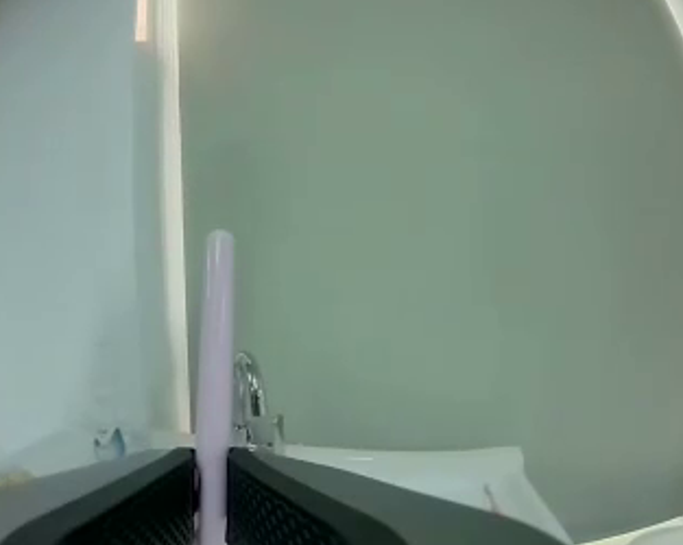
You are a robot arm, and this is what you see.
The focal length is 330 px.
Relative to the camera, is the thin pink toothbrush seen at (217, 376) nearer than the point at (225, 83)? yes
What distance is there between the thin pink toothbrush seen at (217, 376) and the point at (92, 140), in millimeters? about 832 mm
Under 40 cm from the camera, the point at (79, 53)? no
